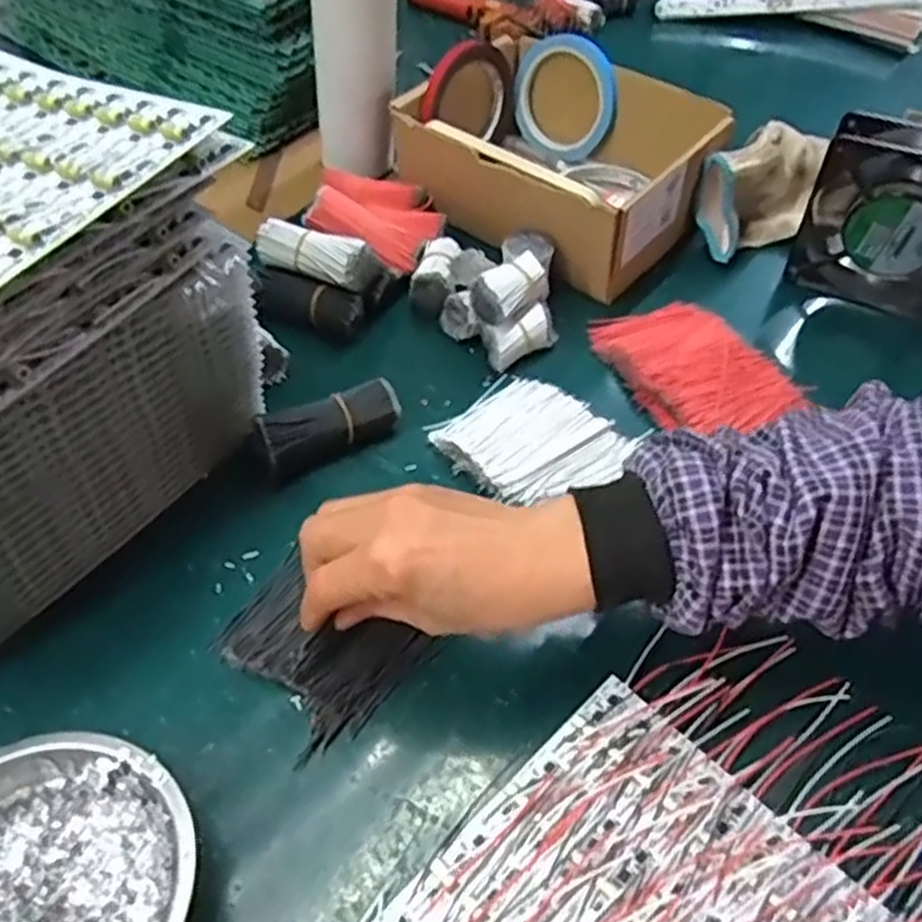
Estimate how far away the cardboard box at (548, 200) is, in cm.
63.3
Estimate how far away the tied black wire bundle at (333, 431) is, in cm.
49.2
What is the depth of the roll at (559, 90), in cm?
67.8
